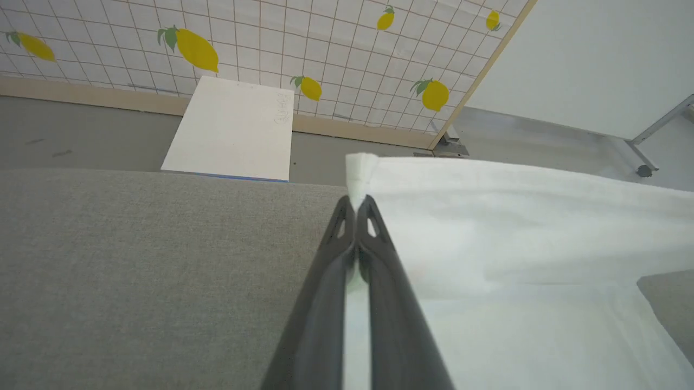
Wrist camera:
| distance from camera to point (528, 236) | 7.8 inches |
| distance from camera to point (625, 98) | 41.7 inches |
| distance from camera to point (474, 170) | 6.2 inches |
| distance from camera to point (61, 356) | 5.4 inches |
